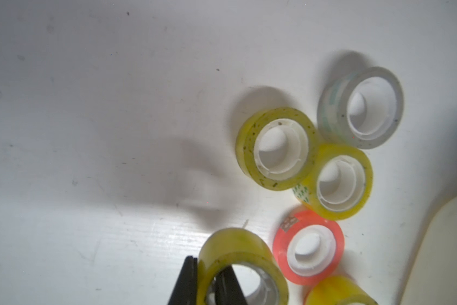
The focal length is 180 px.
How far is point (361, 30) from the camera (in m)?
0.123
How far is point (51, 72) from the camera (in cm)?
10.4
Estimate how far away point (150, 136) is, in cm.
11.6
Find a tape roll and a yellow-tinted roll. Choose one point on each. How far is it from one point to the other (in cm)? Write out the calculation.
Tape roll: at (280, 177), depth ≈ 11.6 cm
Yellow-tinted roll: at (336, 301), depth ≈ 13.0 cm
Gap across the image ≈ 9.6 cm
Depth gap = 13.0 − 11.6 = 1.4 cm
Straight-line distance = √(gap across the image² + depth gap²) = √(9.6² + 1.4²) = 9.7 cm
